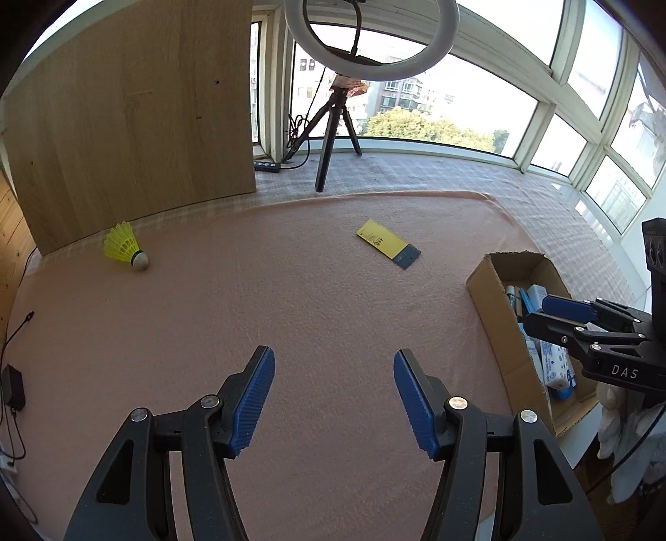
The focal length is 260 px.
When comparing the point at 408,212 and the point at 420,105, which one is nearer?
the point at 408,212

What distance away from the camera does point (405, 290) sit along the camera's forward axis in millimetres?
355

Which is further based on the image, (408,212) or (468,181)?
(468,181)

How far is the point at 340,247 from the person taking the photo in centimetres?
38.8

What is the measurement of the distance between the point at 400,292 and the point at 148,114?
0.50 m

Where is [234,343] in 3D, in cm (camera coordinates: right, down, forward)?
(-11.7, 7.2, 28.1)

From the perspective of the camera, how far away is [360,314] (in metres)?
0.32

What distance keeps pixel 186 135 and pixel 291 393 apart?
0.43 metres

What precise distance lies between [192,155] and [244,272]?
243 millimetres

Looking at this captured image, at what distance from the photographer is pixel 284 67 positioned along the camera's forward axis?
1.197 ft

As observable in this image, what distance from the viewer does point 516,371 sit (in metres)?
0.26

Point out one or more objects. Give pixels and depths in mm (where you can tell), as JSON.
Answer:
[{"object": "wooden board", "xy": [133, 117]}, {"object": "black power strip", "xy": [267, 167], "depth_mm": 499}, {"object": "black tripod", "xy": [333, 125], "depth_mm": 425}, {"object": "ring light", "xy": [371, 42]}]

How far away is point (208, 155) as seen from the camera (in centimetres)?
37.4

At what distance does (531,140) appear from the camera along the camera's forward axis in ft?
2.22

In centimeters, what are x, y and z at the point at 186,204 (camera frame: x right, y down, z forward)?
(-28.2, -15.0, 41.9)

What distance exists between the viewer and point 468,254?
1.370 ft

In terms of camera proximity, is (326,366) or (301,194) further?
(301,194)

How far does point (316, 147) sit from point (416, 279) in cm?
41.7
